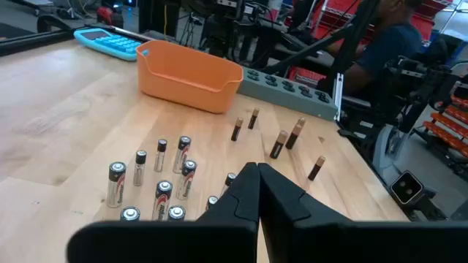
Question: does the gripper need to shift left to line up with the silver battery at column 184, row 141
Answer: Yes.

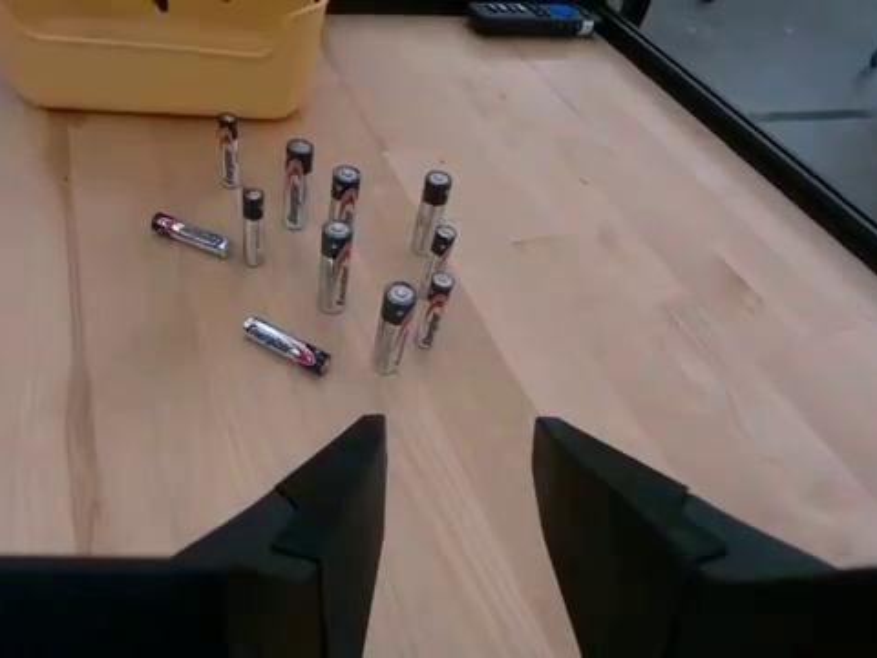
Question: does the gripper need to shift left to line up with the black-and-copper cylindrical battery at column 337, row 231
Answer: Yes.

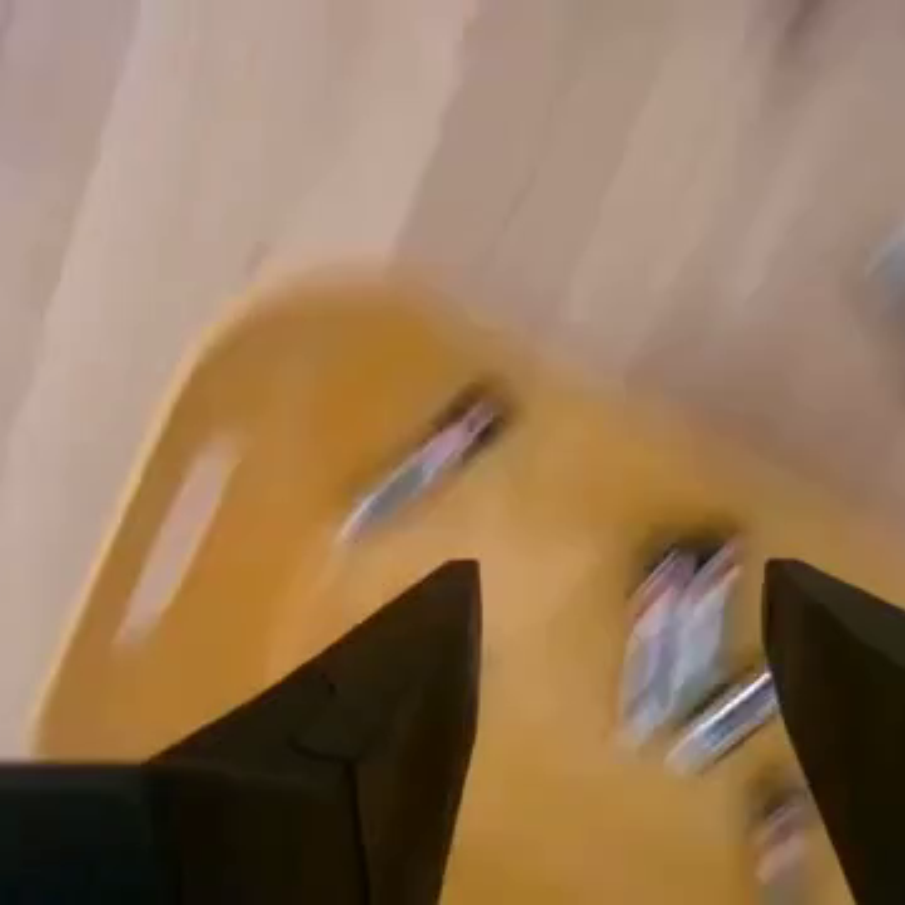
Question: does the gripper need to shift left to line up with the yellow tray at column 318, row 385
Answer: Yes.

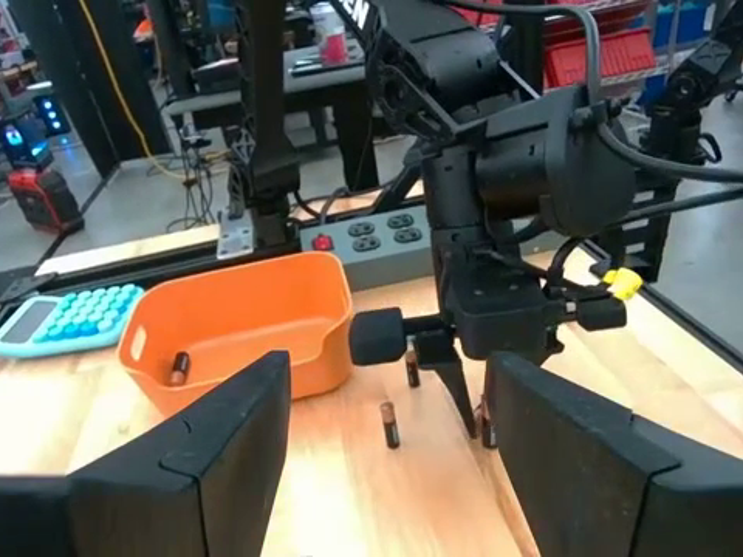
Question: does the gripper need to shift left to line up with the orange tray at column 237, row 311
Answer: Yes.

